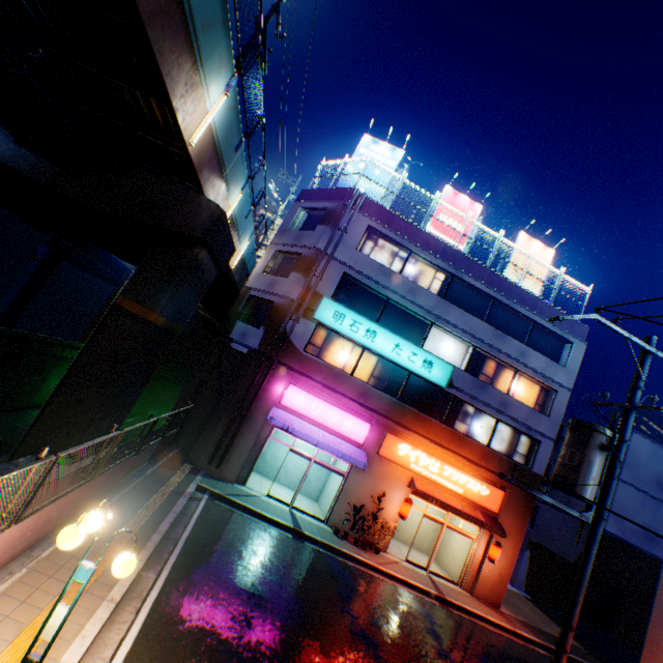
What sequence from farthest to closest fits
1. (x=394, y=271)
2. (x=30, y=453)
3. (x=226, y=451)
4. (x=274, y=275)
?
1. (x=274, y=275)
2. (x=394, y=271)
3. (x=226, y=451)
4. (x=30, y=453)

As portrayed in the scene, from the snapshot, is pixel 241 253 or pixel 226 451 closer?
pixel 226 451

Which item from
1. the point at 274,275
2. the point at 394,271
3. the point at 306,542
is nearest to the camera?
the point at 306,542

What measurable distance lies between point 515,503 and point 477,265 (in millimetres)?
12768

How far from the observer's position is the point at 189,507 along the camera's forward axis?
11.3 metres

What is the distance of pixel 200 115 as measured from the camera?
870cm

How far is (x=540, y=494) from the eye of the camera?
7168mm

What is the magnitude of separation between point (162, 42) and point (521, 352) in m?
19.5

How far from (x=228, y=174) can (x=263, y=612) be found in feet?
43.9

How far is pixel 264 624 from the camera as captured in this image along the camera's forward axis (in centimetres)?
779

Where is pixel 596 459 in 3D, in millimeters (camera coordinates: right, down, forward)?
(5683, 2747, 7117)

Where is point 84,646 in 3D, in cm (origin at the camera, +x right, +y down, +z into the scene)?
(-382, 487, 512)

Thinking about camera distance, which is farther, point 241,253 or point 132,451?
point 241,253

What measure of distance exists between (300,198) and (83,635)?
64.1ft

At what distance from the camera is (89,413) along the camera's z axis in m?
10.3

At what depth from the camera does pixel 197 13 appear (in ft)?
22.2

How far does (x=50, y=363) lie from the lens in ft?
86.3

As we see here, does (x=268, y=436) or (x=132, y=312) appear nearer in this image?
(x=132, y=312)

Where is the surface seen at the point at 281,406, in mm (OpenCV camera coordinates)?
(-2418, 3614, 15953)

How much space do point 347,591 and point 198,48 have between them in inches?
625

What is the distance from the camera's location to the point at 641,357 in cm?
813

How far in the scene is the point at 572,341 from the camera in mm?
19078

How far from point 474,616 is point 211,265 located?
18.5 m
